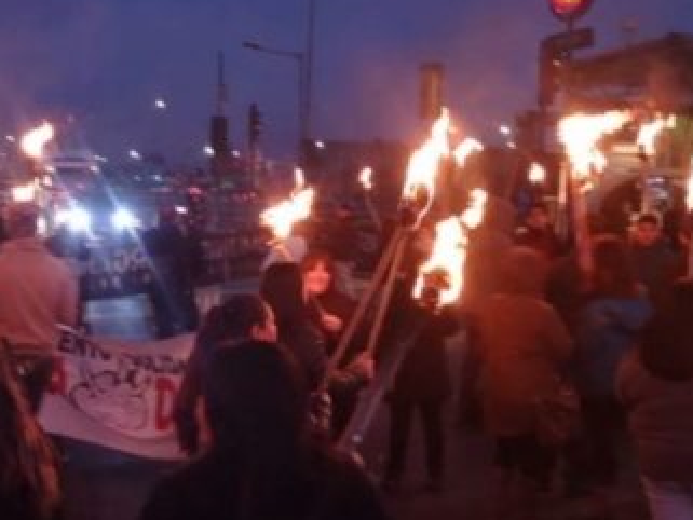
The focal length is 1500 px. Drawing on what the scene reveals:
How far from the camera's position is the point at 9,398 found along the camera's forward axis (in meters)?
3.61

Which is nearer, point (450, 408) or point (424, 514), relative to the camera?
point (424, 514)

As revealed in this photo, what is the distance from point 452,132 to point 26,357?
268 centimetres

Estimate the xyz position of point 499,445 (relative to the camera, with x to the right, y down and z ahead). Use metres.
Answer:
(0.83, 1.01, 8.18)

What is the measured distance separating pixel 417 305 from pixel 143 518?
403cm

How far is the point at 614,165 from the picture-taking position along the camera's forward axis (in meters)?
27.3

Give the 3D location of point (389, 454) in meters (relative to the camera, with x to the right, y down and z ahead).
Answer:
(0.27, 1.23, 9.49)

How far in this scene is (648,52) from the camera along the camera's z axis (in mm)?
31752

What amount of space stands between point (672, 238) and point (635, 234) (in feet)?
9.40

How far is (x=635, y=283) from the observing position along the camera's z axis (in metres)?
8.63

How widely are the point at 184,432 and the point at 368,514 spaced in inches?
128

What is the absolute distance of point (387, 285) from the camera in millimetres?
6263

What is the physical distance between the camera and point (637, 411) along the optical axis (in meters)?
6.08

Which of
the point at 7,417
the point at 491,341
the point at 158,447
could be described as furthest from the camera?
the point at 158,447

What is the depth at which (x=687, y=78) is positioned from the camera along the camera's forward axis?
105 feet

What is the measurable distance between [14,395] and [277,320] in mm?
3765

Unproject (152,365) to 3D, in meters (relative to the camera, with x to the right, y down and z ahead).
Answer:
(-1.28, 0.70, 9.86)

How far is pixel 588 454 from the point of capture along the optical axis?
915 cm

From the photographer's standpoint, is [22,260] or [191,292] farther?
[191,292]

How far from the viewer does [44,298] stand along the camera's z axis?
863 cm

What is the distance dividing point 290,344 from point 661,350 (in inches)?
82.6

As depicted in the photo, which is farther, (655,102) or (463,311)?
(655,102)

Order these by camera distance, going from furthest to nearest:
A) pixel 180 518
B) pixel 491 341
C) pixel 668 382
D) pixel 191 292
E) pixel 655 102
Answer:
pixel 655 102, pixel 191 292, pixel 491 341, pixel 668 382, pixel 180 518
